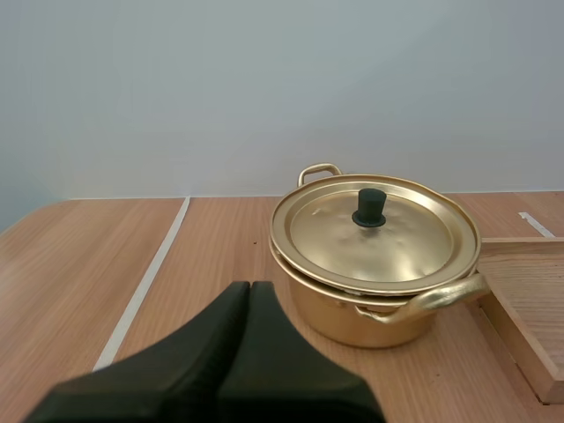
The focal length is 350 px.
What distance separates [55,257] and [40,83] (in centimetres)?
22.1

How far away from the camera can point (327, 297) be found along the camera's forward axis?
0.770ft

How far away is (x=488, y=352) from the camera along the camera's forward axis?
10.37 inches

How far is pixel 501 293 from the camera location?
28.5 cm

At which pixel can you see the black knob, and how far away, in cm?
(370, 208), 27.2 cm

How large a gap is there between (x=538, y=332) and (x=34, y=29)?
59.1 centimetres

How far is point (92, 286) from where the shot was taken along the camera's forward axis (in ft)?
1.123

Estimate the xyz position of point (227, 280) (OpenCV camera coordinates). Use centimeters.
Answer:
(-5.9, 7.5, 34.6)

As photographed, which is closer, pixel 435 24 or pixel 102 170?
pixel 435 24

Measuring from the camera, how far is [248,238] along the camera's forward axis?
411 mm

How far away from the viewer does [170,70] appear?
0.418 meters

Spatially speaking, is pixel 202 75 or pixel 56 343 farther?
pixel 202 75

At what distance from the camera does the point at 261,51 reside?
15.99 inches

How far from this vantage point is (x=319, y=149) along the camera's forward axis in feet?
1.535

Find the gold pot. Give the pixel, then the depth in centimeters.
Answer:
(375, 291), 22.1 centimeters

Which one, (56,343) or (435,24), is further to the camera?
(435,24)

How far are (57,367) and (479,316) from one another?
0.346 metres

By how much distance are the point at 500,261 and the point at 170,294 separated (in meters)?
0.330

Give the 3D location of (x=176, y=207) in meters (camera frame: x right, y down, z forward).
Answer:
(-0.153, 0.001, 0.482)
